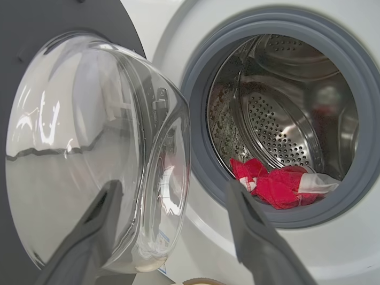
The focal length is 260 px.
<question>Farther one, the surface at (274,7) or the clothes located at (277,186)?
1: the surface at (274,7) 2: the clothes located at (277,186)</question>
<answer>2: the clothes located at (277,186)</answer>
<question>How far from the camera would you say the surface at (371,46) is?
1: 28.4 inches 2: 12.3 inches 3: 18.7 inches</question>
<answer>2: 12.3 inches</answer>
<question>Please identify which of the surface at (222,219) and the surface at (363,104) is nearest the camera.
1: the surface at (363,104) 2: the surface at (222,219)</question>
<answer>1: the surface at (363,104)</answer>
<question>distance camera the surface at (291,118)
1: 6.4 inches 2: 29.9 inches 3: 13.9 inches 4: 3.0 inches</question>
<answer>2: 29.9 inches</answer>
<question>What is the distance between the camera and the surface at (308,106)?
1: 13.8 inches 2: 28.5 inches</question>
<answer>2: 28.5 inches</answer>
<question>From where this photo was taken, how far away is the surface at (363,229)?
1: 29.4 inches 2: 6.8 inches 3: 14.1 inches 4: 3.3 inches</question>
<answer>3: 14.1 inches</answer>
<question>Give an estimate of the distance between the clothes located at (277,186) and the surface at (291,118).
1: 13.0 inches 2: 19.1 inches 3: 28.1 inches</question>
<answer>1: 13.0 inches</answer>
